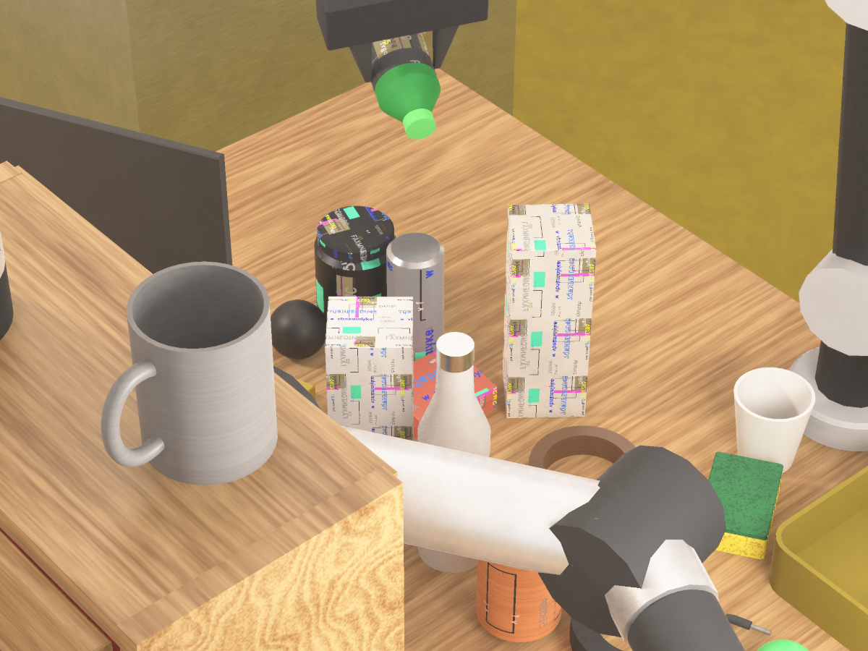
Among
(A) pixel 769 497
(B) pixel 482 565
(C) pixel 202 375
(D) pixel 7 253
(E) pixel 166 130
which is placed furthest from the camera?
(E) pixel 166 130

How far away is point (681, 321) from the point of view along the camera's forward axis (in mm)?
2024

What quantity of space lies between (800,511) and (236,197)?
730 mm

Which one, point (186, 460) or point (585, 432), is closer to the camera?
point (186, 460)

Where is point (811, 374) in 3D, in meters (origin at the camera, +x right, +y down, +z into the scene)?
(0.349, 0.045, 1.913)

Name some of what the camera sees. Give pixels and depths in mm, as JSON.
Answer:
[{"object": "sponge", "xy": [746, 501], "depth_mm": 1792}, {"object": "ball", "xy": [298, 329], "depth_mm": 1941}]

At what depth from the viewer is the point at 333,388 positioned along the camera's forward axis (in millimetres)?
1704

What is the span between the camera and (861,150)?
1714 millimetres

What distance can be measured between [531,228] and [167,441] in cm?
72.6

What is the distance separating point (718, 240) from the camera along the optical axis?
10.266ft

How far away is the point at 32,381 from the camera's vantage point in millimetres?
1222

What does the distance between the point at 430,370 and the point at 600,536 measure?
54.1cm

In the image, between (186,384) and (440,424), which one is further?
(440,424)

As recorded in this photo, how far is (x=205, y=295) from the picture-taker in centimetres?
116.4

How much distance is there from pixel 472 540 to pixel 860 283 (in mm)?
504

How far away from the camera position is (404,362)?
66.34 inches

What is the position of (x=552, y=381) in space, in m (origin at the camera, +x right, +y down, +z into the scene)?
(0.108, 0.051, 1.888)

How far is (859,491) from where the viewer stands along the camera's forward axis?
70.87 inches
